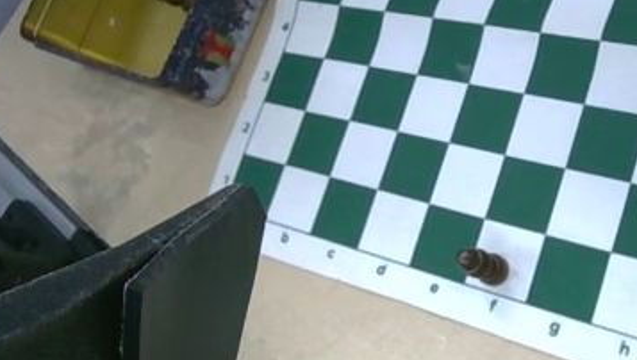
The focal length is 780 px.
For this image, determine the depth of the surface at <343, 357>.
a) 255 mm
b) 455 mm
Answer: b
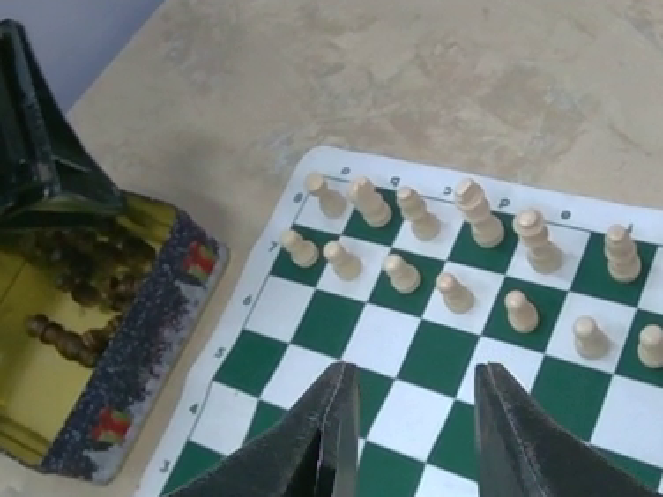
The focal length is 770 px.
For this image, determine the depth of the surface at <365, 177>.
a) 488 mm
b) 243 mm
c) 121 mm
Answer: a
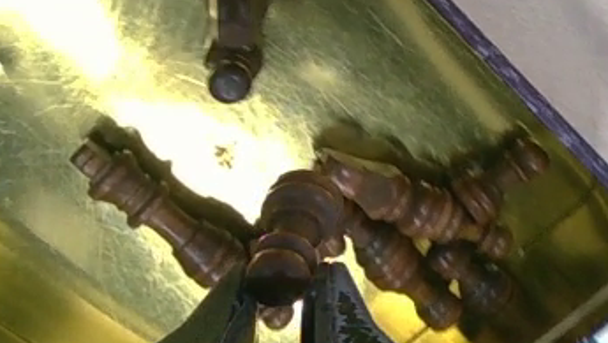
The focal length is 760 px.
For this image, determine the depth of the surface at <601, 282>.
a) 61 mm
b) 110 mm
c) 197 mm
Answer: c
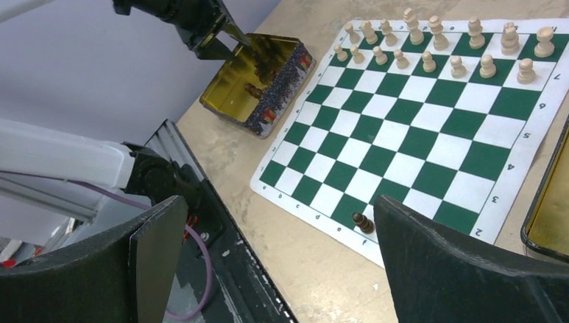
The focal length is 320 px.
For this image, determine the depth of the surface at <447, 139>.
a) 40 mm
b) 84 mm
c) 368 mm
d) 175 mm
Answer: c
